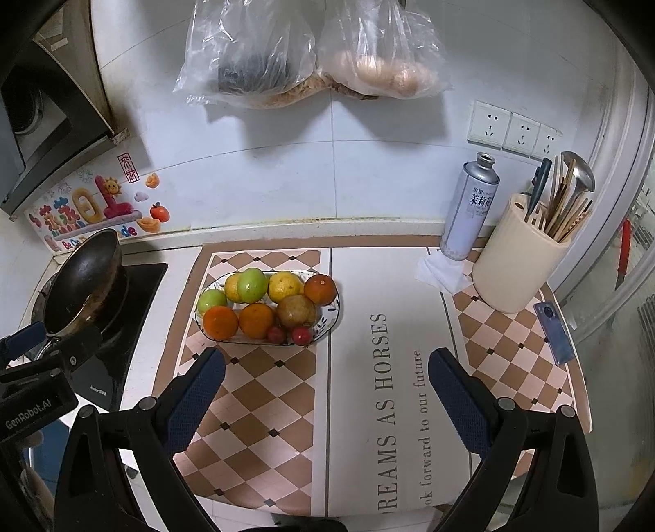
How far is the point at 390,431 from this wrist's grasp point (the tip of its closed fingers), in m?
0.299

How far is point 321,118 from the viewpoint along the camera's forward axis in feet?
1.264

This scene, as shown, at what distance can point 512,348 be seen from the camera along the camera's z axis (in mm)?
388

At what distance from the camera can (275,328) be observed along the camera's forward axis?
402 mm

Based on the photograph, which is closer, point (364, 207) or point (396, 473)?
point (396, 473)

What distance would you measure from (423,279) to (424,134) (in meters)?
0.294

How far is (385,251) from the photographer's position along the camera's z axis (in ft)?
1.844

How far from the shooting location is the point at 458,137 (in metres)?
0.390

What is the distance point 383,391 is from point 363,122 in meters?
0.462

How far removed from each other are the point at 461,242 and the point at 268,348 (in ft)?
1.484

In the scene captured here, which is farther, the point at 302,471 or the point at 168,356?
the point at 168,356

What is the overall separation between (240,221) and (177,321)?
276mm

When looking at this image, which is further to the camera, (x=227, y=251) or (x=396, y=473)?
(x=227, y=251)

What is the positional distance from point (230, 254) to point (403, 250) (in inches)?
16.09

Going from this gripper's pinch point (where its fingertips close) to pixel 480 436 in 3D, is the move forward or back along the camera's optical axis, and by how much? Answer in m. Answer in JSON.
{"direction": "back", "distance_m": 0.067}

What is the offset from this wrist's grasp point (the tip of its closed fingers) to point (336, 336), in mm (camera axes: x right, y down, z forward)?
(18, 66, 311)

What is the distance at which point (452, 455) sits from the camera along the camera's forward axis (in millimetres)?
289

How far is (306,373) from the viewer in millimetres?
400

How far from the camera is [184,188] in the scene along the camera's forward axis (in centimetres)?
48.8

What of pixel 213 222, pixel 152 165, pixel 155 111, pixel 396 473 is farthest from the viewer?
pixel 213 222

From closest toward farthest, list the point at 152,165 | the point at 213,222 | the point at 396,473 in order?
1. the point at 396,473
2. the point at 152,165
3. the point at 213,222

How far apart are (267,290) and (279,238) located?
201mm

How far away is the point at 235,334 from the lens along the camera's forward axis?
1.449 ft

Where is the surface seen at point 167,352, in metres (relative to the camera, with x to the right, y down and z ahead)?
(-0.321, 0.151, 0.424)

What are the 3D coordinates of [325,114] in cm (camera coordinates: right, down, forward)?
(-0.1, -28.7, 37.9)

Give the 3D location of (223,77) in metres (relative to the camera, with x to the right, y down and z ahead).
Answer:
(-0.127, -0.250, 0.222)

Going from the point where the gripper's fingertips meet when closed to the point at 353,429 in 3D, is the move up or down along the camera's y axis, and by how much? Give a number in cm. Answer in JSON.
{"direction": "down", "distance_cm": 19.4}
